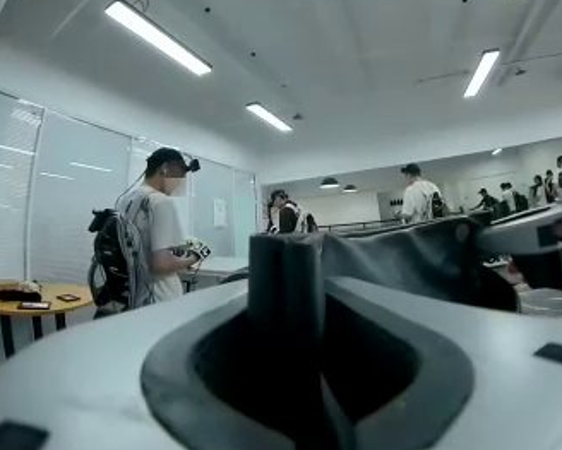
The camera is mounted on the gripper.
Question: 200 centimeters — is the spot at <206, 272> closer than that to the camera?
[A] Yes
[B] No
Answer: B

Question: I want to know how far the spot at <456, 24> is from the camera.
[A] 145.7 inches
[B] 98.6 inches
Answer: B

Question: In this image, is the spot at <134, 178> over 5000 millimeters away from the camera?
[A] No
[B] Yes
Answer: A

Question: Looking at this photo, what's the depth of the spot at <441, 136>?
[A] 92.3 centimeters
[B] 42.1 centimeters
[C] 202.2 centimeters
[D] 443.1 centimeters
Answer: D

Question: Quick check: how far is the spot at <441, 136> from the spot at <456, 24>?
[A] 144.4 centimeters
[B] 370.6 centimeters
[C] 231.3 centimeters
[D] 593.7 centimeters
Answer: C

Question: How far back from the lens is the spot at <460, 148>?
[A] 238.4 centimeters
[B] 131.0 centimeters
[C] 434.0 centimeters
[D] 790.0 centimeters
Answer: C

